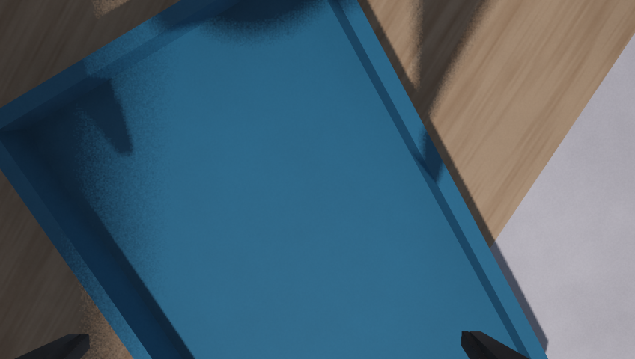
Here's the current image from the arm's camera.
Q: how far away is the tray @ [256, 192] from the camera in this shot
A: It's 20.8 cm away.
Q: Checking: how far is the tray @ [256, 192] from the spot at [216, 137]?
A: That's roughly 2.8 cm.
Q: Work out how far the spot at [220, 102] is from the camera's viewpoint.
A: I'd say 20.2 cm.
Q: Let me know the depth of the spot at [592, 10].
A: Maybe 20.6 cm.
Q: What's the depth to the spot at [574, 257]?
A: It's about 22.4 cm away.
Q: how far away is the spot at [88, 148] from the spot at [329, 286]
A: About 11.7 cm.
